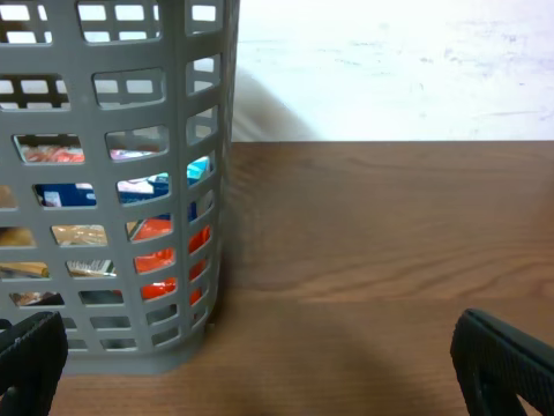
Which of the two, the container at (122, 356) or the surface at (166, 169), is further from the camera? container at (122, 356)
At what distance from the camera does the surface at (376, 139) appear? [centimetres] 63.4
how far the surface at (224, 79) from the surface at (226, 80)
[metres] 0.005
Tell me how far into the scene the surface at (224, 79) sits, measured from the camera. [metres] 0.170
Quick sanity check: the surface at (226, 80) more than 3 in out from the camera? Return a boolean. True
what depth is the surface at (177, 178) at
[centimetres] 16.4
